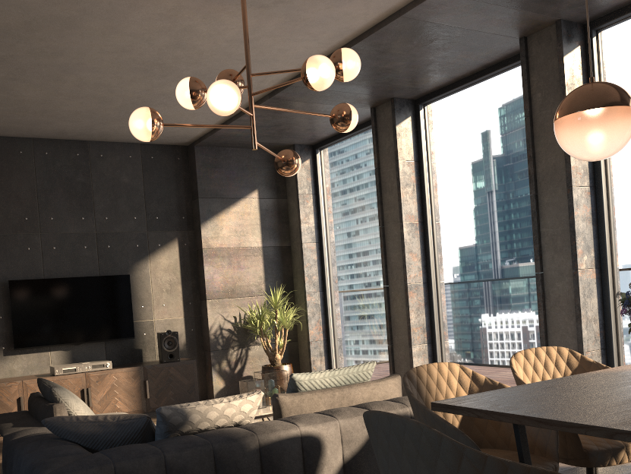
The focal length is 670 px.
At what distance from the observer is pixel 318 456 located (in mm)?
2936

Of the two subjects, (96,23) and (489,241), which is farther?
(489,241)

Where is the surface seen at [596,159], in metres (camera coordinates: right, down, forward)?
(0.87, -0.24, 2.14)

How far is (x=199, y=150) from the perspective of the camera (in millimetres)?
7971

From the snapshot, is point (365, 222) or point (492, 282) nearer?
point (492, 282)

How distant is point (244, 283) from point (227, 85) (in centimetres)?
466

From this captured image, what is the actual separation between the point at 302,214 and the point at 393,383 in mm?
4811

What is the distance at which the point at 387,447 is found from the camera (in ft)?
5.76

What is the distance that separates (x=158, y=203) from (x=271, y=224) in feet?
4.62

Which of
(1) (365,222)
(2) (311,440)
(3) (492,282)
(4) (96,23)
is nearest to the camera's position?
(2) (311,440)

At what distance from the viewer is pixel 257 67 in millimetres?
5671

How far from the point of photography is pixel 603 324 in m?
5.00

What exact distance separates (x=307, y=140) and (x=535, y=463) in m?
6.12

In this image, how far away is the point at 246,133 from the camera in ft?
24.8

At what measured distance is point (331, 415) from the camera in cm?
312

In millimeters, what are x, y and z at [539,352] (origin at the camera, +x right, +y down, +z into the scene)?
(1054, 545, 3145)

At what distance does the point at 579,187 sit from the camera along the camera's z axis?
16.4 ft

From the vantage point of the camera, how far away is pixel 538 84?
17.3 ft

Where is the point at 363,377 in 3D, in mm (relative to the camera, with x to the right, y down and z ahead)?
(256, 750, 3529)

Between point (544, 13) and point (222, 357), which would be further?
point (222, 357)

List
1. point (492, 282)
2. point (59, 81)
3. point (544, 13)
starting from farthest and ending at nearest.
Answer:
point (492, 282) > point (59, 81) > point (544, 13)

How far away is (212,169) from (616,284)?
4.73m

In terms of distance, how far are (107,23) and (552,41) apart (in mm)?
3171
